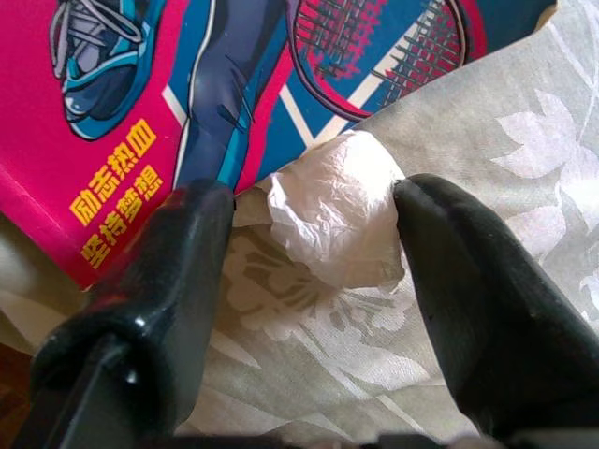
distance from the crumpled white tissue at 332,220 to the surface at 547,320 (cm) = 5.2
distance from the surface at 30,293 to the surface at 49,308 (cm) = 0.6
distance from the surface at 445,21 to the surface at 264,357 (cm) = 11.0
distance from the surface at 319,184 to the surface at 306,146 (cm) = 1.3
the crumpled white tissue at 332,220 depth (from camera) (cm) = 9.6
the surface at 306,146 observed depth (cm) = 10.3
